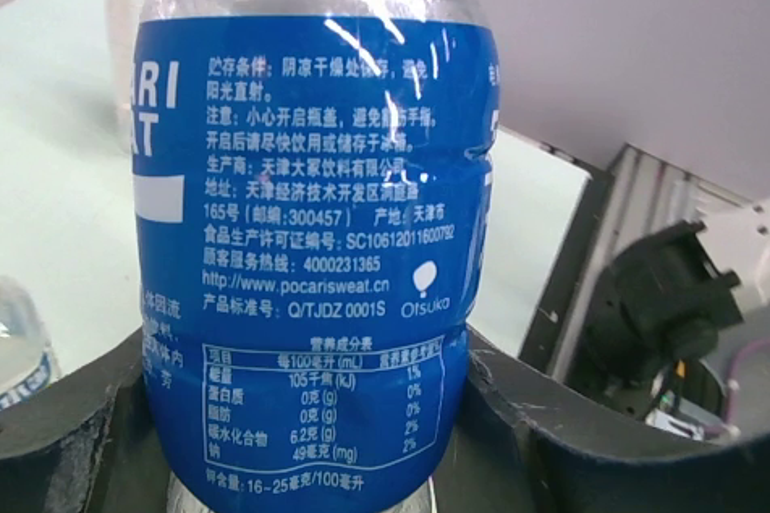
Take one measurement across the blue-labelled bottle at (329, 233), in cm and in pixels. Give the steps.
True size ≈ 5.2 cm
Endpoints: (138, 233), (484, 233)
Apparent size = 484 - 138 = 346 px
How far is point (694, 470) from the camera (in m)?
0.043
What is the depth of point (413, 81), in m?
0.081
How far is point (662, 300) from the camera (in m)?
0.451
